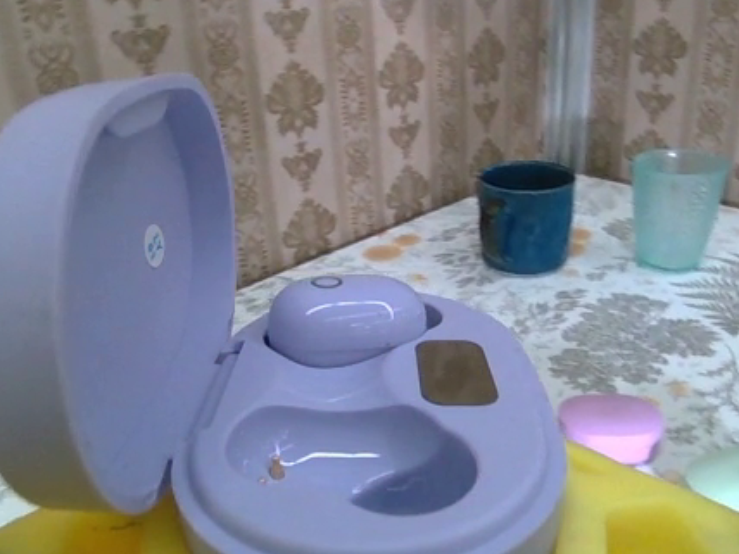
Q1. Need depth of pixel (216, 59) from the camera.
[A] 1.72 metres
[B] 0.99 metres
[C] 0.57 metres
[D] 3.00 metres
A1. C

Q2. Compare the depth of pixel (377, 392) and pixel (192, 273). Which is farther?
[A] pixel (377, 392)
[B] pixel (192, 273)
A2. B

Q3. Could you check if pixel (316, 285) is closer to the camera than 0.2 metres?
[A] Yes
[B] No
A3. A

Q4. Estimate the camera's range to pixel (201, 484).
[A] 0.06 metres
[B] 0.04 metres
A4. A

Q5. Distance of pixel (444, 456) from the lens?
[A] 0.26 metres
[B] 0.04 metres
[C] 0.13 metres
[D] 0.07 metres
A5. D

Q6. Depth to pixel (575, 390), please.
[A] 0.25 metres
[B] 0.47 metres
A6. B

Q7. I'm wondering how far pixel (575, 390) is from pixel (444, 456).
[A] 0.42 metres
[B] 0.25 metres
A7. A

